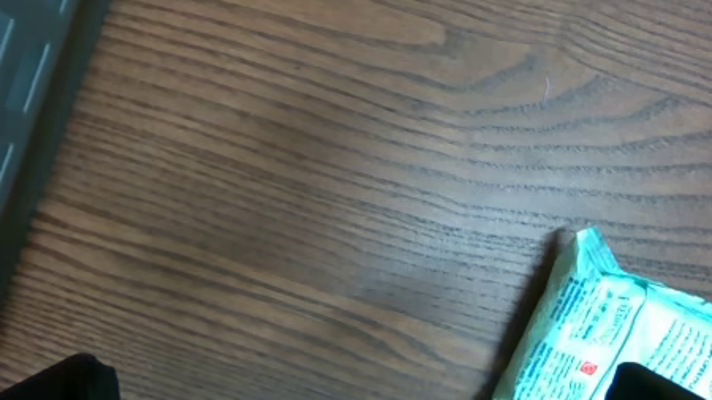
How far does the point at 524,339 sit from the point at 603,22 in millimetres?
137

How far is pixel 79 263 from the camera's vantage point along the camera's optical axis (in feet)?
0.706

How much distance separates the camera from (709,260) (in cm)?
21.1

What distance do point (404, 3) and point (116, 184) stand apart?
5.70 inches

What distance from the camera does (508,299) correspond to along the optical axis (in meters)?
0.211

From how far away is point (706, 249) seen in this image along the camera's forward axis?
0.211m

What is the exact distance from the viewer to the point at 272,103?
218mm

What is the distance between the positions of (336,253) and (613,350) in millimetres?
110

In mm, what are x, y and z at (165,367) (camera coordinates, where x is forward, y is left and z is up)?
(212, 79, -70)

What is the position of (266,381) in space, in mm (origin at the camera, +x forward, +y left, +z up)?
(211, 37, -75)

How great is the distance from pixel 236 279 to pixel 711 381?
181mm

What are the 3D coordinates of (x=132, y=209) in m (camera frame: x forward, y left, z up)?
(0.216, 0.095, -0.004)

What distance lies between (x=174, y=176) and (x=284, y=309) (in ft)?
0.238

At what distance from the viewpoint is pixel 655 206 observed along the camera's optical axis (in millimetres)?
213

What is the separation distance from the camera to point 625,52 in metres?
0.217

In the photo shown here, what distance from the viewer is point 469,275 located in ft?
0.696

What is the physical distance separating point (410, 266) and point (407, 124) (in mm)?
60

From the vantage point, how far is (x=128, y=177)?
8.56 inches
